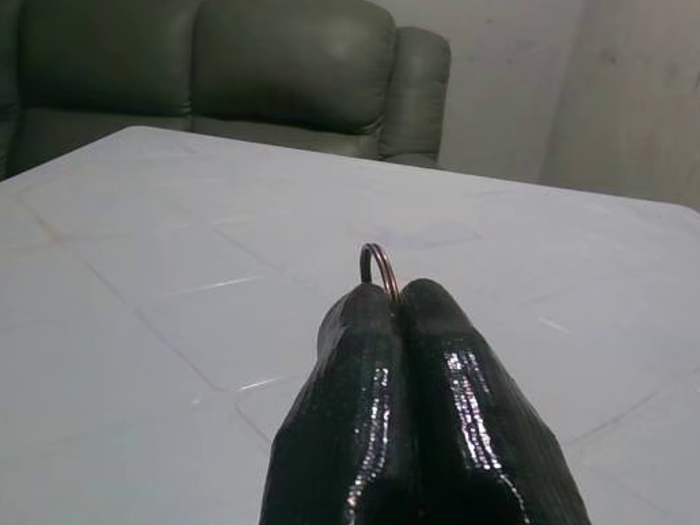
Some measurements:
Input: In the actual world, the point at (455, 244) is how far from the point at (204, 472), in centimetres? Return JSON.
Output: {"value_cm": 33.6}
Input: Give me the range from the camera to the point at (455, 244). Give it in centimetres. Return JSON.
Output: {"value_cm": 50.4}
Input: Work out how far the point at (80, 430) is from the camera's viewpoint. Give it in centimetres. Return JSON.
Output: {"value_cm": 23.7}
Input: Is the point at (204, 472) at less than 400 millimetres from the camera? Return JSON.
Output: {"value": true}
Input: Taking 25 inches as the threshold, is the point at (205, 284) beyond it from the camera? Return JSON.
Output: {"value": false}
